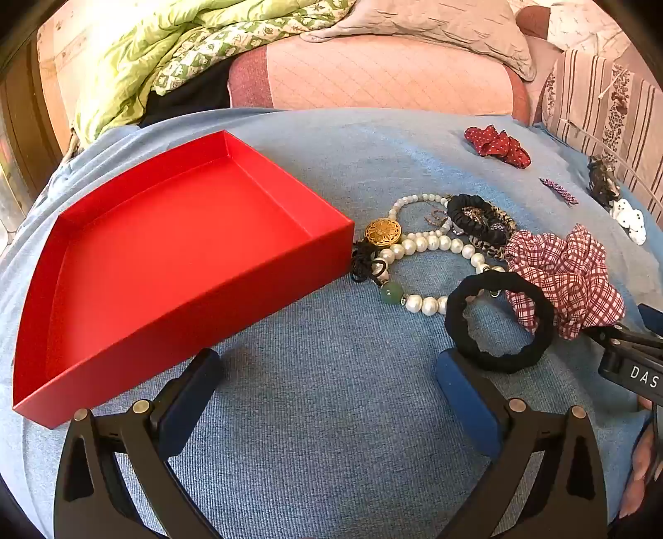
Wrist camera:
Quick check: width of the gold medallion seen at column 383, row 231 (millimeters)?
24 mm
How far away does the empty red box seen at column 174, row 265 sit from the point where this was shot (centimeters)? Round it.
15 cm
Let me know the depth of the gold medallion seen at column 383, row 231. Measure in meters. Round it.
0.16 m
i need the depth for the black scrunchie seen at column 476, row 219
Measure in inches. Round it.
6 in
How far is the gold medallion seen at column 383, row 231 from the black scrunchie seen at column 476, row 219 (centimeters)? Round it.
7 cm
